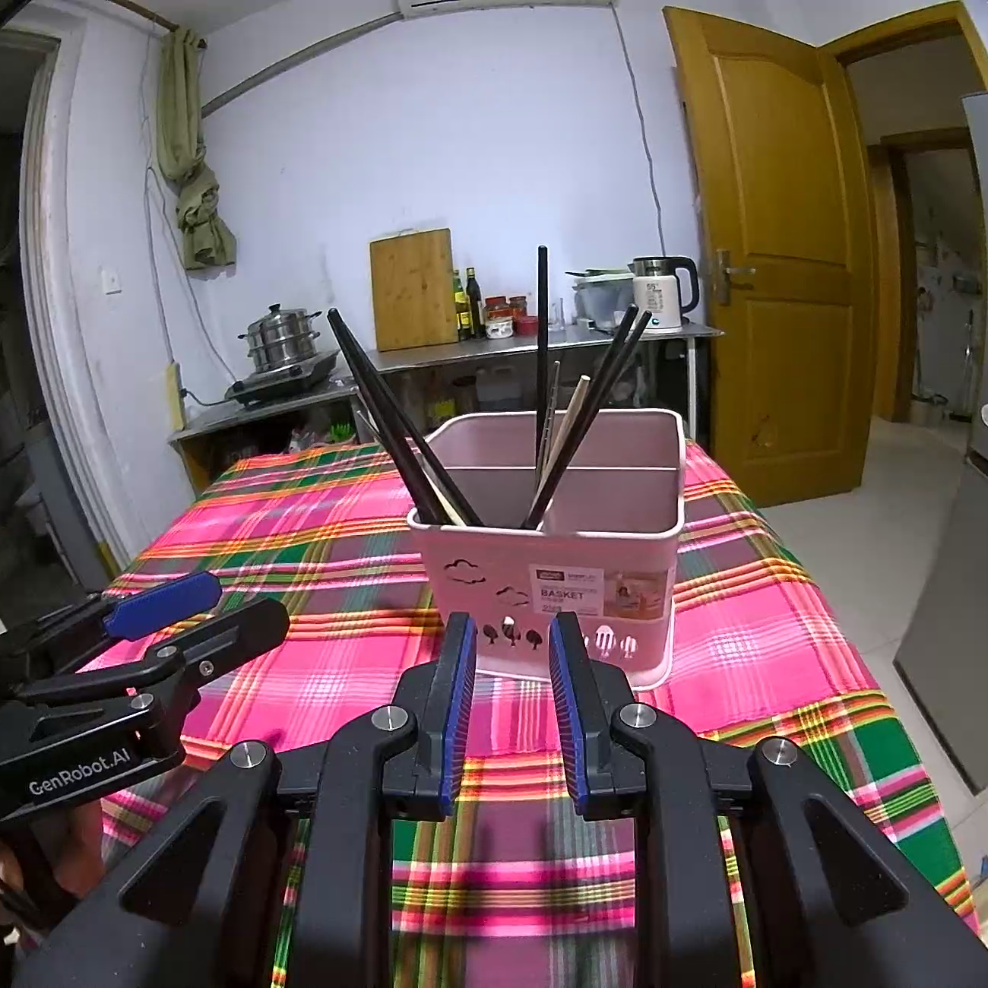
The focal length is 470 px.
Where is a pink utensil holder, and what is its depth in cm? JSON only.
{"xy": [602, 550], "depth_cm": 21.8}
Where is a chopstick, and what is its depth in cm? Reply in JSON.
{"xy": [615, 365], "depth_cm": 18.6}
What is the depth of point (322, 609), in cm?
36.3
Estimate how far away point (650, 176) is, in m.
1.39
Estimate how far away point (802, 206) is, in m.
1.12
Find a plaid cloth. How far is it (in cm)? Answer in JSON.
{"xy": [513, 890], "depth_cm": 15.9}
